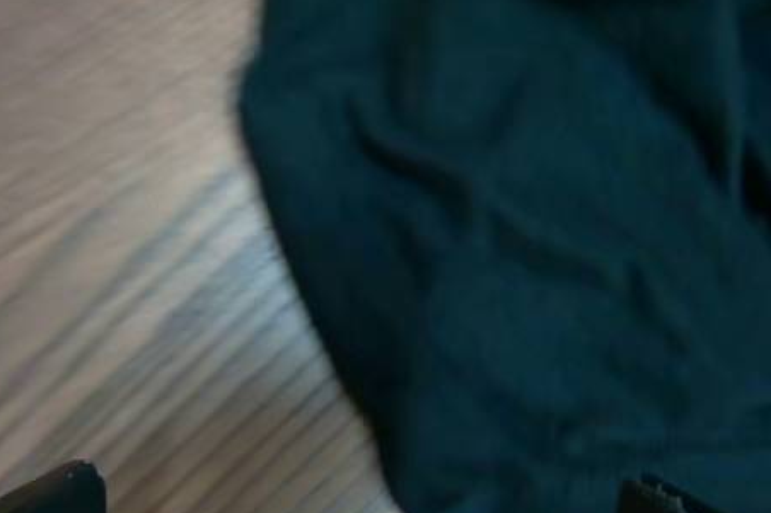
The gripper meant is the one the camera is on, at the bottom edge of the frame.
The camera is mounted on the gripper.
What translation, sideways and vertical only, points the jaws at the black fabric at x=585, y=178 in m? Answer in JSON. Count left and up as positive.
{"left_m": -0.072, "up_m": 0.029}
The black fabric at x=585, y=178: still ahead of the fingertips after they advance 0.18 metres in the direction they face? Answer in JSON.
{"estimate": false}
